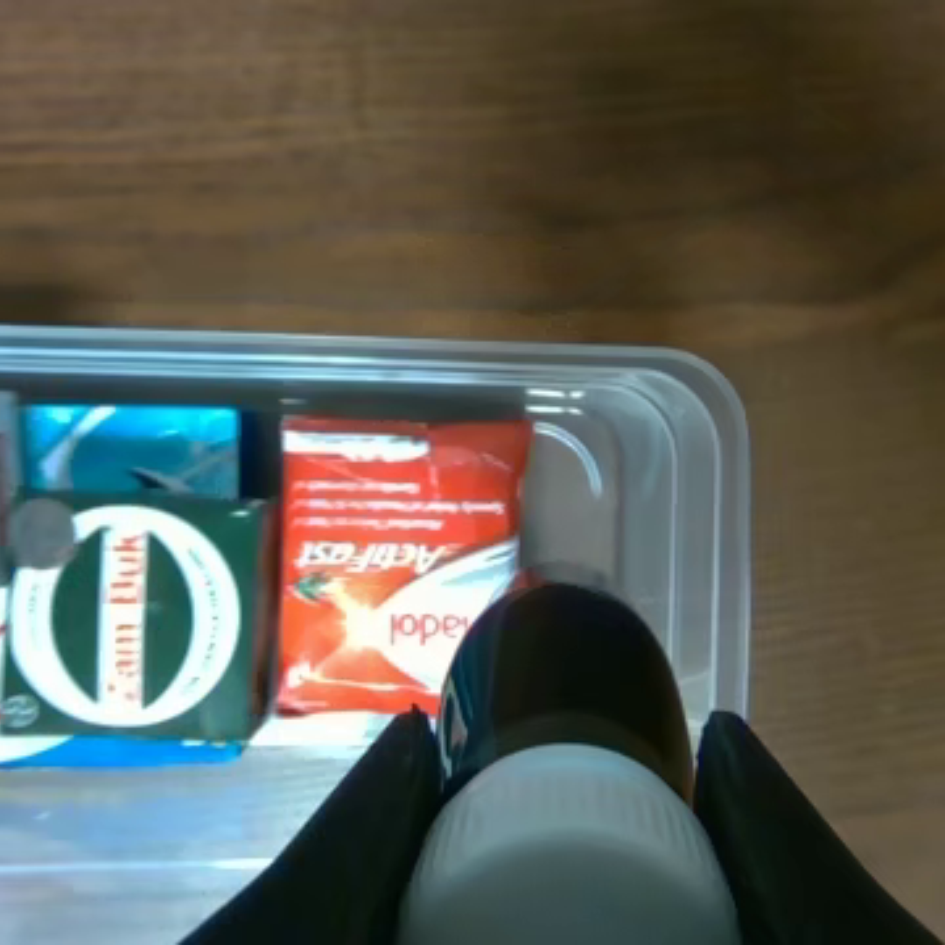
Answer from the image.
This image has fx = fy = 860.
Determine the physical width of the green ointment box. I need it in cm.
=> 6.1 cm
How much distance separates the camera from the white cap? I need it in cm.
=> 6.6 cm
Please tell me the depth of the green ointment box as seen from the camera. I need it in cm.
=> 21.3 cm
If you measured straight from the green ointment box at (137, 626) to the white cap at (568, 862) with a ruler, what would you get? I need it in cm.
=> 18.3 cm
